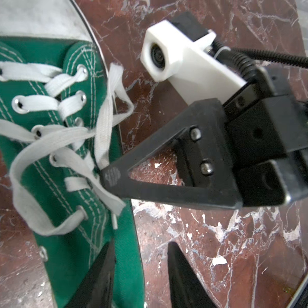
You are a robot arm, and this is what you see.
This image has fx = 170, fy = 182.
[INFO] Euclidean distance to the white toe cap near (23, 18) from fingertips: 141 mm
